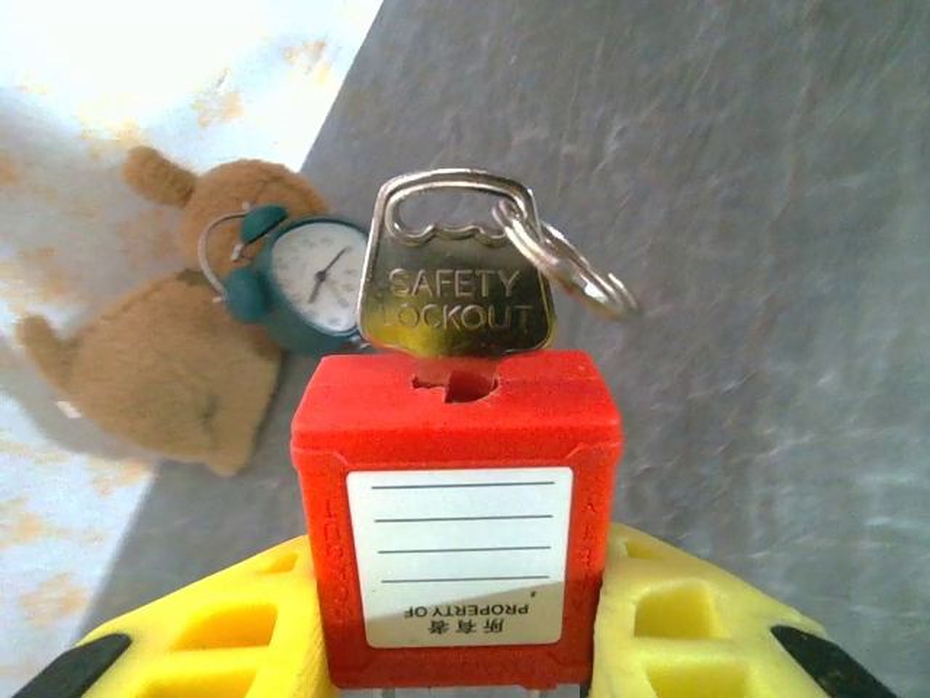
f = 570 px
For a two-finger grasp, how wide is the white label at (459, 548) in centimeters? 2.6 cm
